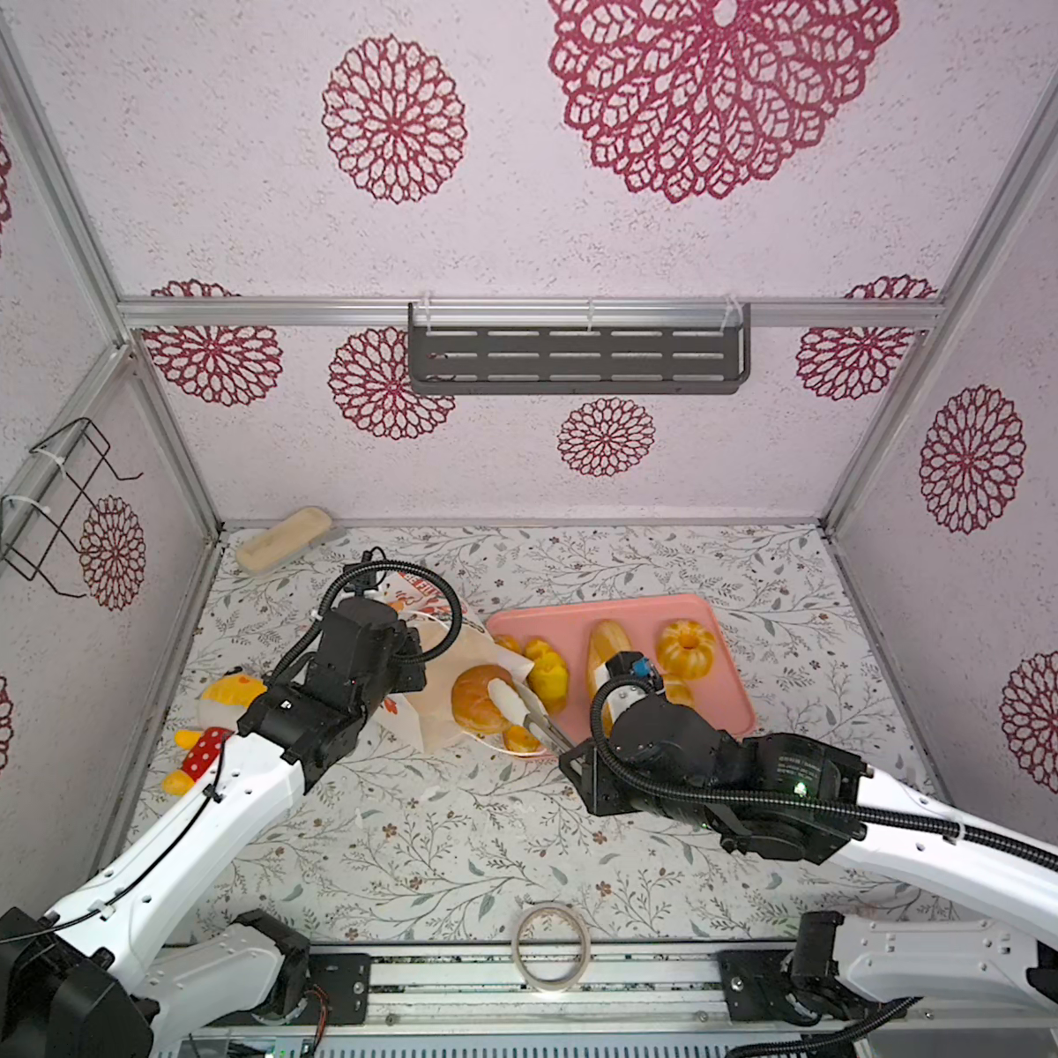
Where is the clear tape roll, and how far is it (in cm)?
(544, 987), 75.4 cm
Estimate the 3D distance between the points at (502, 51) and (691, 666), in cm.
82.3
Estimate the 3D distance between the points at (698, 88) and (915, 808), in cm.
79.1
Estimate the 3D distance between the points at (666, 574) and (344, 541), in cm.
58.8
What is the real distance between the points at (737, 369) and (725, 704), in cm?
49.2
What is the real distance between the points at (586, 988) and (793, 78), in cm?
108.0
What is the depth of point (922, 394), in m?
1.03
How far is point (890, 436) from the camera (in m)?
1.10
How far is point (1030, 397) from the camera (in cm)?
83.1
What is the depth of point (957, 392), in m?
0.95
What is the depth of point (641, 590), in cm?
115.1
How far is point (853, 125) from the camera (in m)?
0.78
